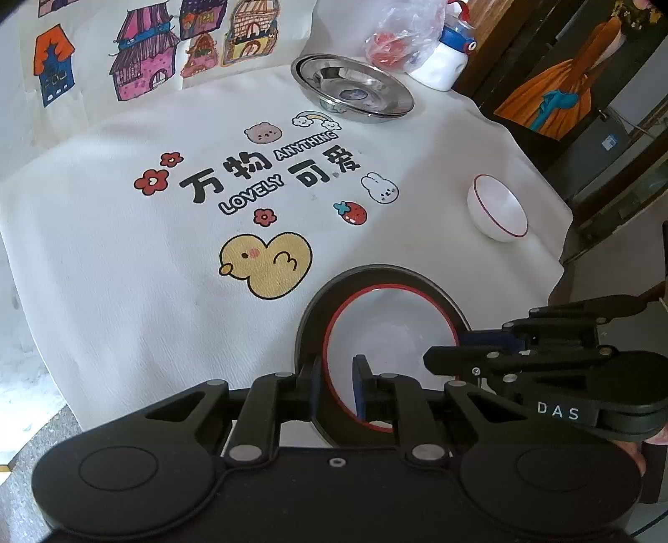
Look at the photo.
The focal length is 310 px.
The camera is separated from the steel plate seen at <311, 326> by 166mm.
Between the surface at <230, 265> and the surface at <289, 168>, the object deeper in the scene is the surface at <289, 168>.
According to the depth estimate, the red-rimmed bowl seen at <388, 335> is 183mm from the camera.
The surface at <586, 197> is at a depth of 1766mm.
